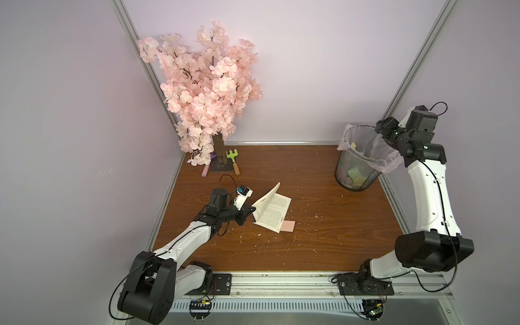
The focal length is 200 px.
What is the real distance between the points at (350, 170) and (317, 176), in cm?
18.9
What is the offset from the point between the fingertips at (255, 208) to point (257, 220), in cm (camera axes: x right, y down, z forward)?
0.6, 6.1, 3.5
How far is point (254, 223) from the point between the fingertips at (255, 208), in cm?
9.2
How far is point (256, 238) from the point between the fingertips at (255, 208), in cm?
13.6
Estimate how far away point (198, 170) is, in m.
1.11
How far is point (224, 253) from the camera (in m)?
0.83
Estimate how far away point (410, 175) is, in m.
0.52
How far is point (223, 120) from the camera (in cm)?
75.0
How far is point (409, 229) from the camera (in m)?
0.94
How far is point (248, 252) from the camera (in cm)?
83.4
